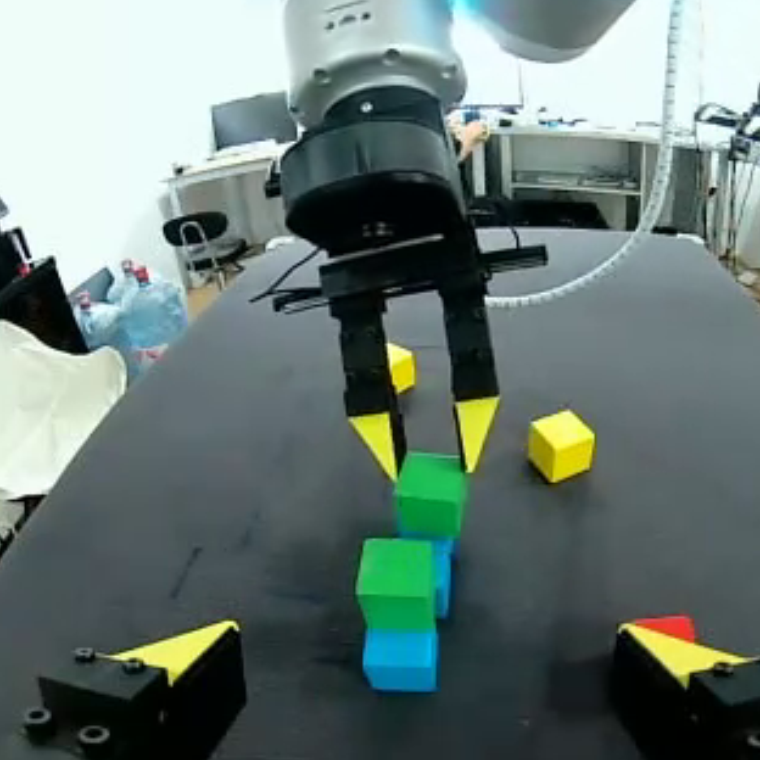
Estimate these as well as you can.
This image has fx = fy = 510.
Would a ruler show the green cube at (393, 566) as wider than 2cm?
yes
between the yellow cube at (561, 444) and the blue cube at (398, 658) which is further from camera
the yellow cube
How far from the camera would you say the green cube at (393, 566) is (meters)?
about 0.22m
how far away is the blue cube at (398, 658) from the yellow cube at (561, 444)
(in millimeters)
about 166mm
